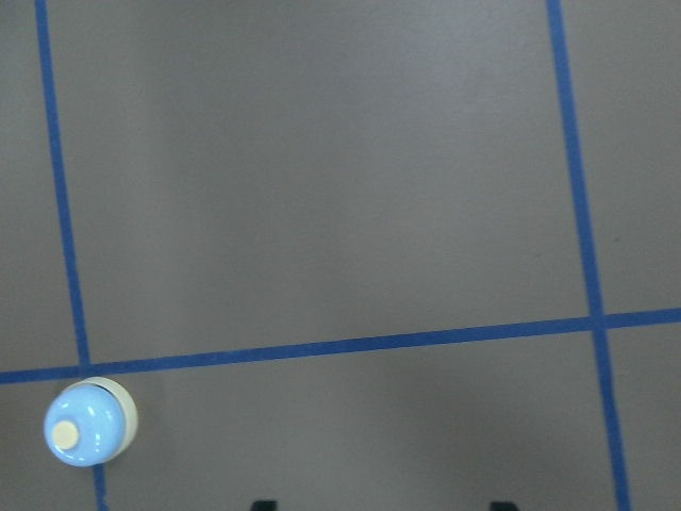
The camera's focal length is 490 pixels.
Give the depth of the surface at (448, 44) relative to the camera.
361 millimetres
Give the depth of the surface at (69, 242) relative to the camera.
399 millimetres
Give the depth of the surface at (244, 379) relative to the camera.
381 millimetres
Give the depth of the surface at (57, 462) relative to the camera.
400 millimetres
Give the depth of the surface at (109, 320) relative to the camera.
395 millimetres
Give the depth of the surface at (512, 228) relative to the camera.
356 millimetres
